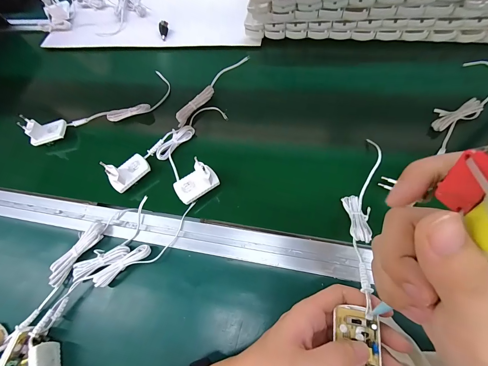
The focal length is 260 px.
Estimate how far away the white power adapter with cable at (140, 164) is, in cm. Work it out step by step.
Edges: (103, 168), (249, 56)
Real size ~ 30.8 cm
Size in pixels = sqrt((249 - 103)**2 + (168 - 56)**2) = 184 px
Distance = focal length * real size / size in pixels = 260 * 30.8 / 184 = 43.5 cm
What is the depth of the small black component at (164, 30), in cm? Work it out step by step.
Edges: (163, 20), (163, 40)
Real size ~ 4.4 cm
Size in pixels = 40 - 20 = 20 px
Distance = focal length * real size / size in pixels = 260 * 4.4 / 20 = 57.2 cm
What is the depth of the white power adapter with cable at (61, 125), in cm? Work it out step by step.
Edges: (24, 133), (170, 85)
Real size ~ 27.2 cm
Size in pixels = sqrt((170 - 24)**2 + (133 - 85)**2) = 154 px
Distance = focal length * real size / size in pixels = 260 * 27.2 / 154 = 45.9 cm
